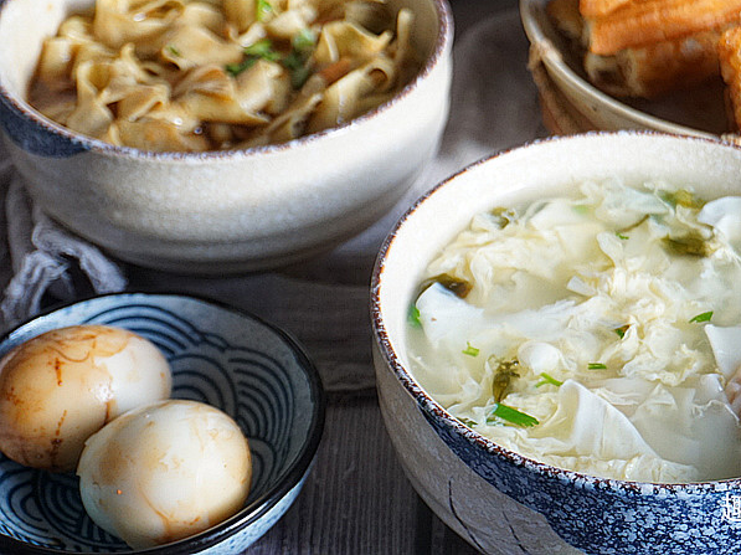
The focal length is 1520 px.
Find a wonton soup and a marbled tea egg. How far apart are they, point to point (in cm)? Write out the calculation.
Wonton soup: pixel (651, 334), depth ≈ 47.1 cm
Marbled tea egg: pixel (165, 472), depth ≈ 45.4 cm
Gap in the image plane ≈ 15.2 cm
Depth gap = 47.1 − 45.4 = 1.7 cm
Distance = √(gap in the image plane² + depth gap²) = √(15.2² + 1.7²) = 15.3 cm
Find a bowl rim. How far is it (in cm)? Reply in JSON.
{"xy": [663, 487], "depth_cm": 39.8}
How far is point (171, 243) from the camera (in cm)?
54.1
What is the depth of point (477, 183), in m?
0.504
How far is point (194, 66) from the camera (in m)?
0.608
